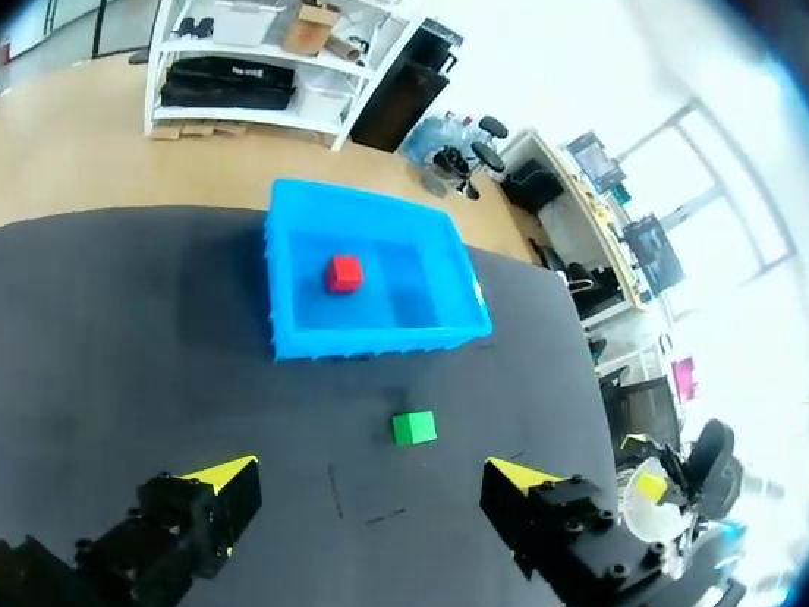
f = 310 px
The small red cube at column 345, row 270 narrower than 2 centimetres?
No.
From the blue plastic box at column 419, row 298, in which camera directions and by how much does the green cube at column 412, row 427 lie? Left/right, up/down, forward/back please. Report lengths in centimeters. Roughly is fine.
2 centimetres to the left, 14 centimetres down, 10 centimetres back.
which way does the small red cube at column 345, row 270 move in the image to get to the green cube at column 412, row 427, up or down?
Down.
